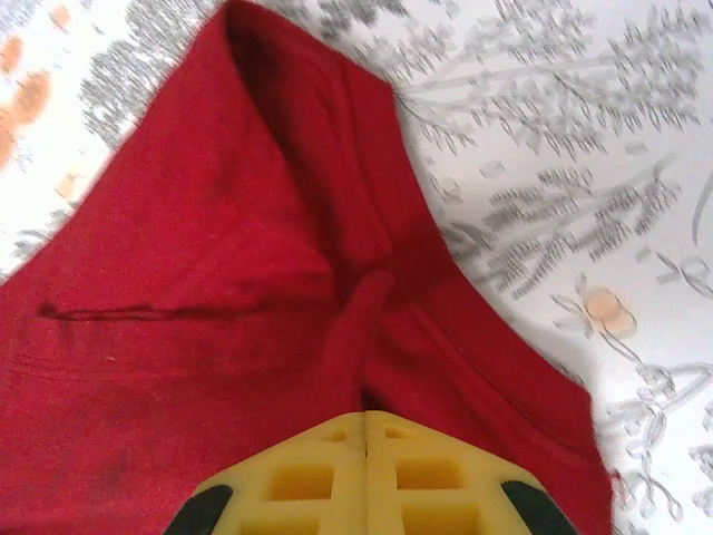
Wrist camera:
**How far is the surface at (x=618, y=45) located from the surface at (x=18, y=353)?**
approx 309 mm

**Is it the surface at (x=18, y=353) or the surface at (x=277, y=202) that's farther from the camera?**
That's the surface at (x=18, y=353).

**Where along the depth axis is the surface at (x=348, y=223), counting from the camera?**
Looks like 174 mm.

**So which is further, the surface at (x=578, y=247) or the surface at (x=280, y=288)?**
the surface at (x=280, y=288)

